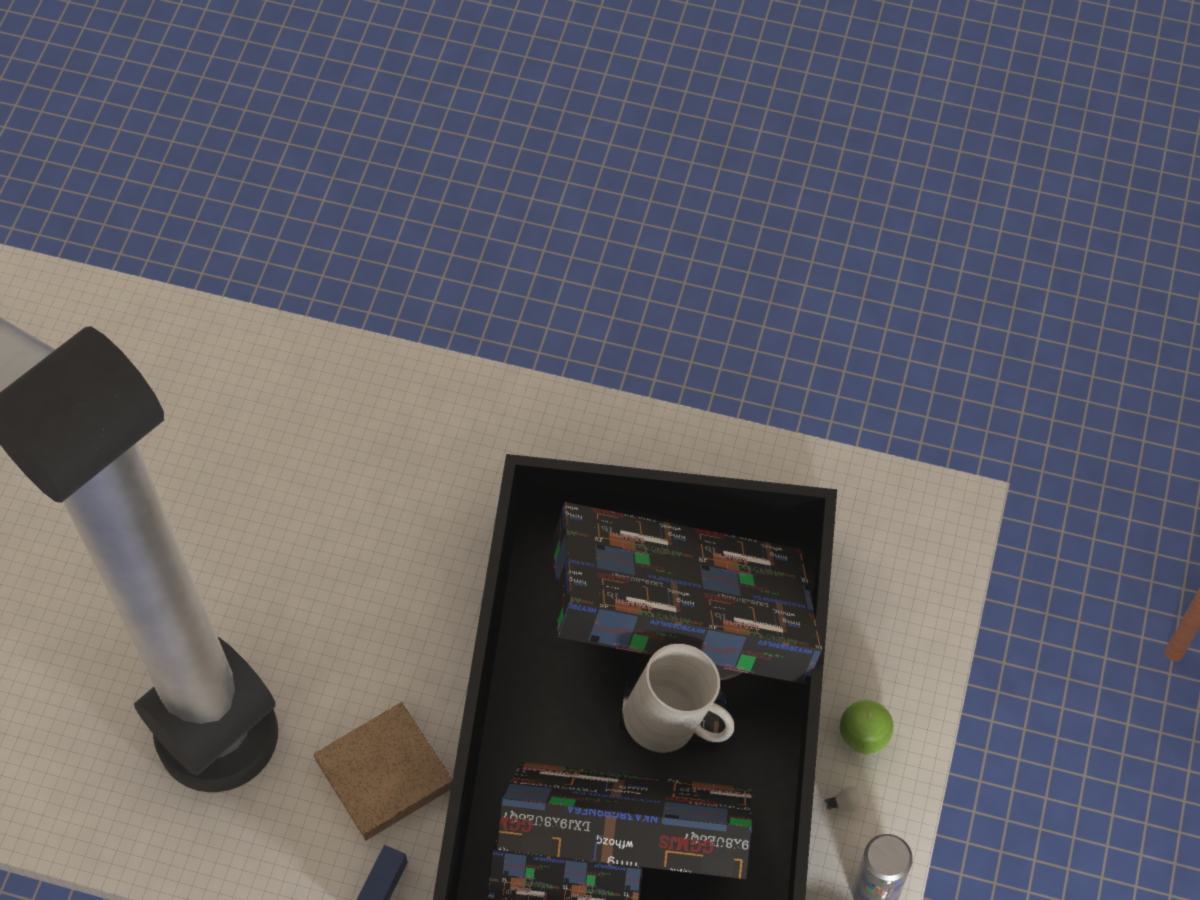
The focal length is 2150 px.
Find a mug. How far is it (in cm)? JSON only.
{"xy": [679, 690], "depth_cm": 249.4}
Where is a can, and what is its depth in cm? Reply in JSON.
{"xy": [883, 869], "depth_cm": 233.1}
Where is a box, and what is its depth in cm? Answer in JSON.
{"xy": [684, 592], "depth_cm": 246.5}
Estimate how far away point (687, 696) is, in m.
2.489
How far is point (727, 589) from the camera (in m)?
2.493
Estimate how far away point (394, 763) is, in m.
2.507
